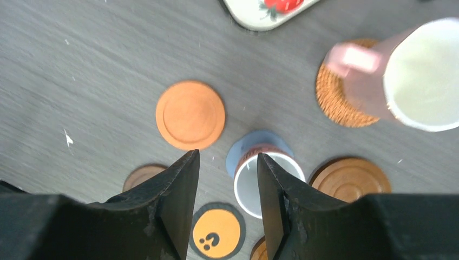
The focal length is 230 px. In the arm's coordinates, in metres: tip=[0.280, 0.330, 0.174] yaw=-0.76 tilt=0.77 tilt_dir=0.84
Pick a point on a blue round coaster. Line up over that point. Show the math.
Blue round coaster: pixel (260, 136)
Where the gripper would land: (232, 129)
Offset right in the image ≈ 0.037 m
Offset up in the image ≈ -0.009 m
Image right, in the arm's axes = (cos(yaw), sin(yaw)) = (cos(-0.76), sin(-0.76)) = (0.725, -0.689)
Image up, in the arm's axes = (-sin(yaw), cos(yaw)) = (0.689, 0.725)
Move = offset right × image right + offset up × image up = 0.037 × (0.725, -0.689) + (-0.009) × (0.689, 0.725) = (0.021, -0.032) m
New position = tip + move = (0.280, 0.330) + (0.021, -0.032) = (0.301, 0.298) m
Distance to move = √(0.021² + (-0.032)²) = 0.038 m
Lined up before moving (within 0.02 m)? 0.038 ≥ 0.02, so no
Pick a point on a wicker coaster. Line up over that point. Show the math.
Wicker coaster: pixel (341, 113)
Where the gripper would land: (232, 129)
Offset right in the image ≈ 0.139 m
Offset up in the image ≈ 0.022 m
Image right, in the arm's axes = (cos(yaw), sin(yaw)) = (cos(-0.76), sin(-0.76)) = (0.725, -0.689)
Image up, in the arm's axes = (-sin(yaw), cos(yaw)) = (0.689, 0.725)
Move = offset right × image right + offset up × image up = 0.139 × (0.725, -0.689) + 0.022 × (0.689, 0.725) = (0.116, -0.080) m
New position = tip + move = (0.280, 0.330) + (0.116, -0.080) = (0.396, 0.250) m
Distance to move = √(0.116² + (-0.080)²) = 0.141 m
Lined up before moving (within 0.02 m)? 0.141 ≥ 0.02, so no
